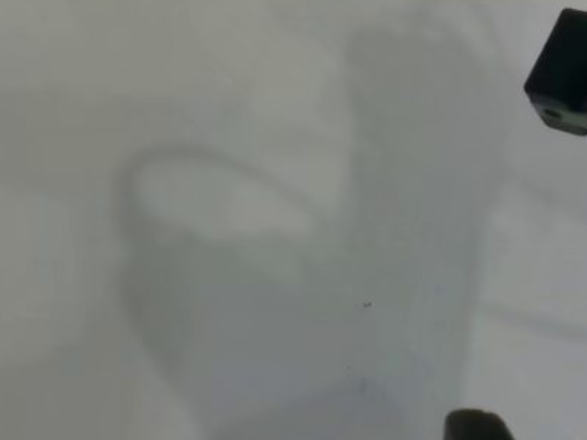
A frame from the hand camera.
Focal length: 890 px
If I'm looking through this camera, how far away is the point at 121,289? around 248 millimeters
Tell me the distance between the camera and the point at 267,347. around 259 millimeters
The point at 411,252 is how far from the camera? around 304 millimeters
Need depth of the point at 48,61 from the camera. around 273 millimeters
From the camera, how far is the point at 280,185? around 290 millimeters
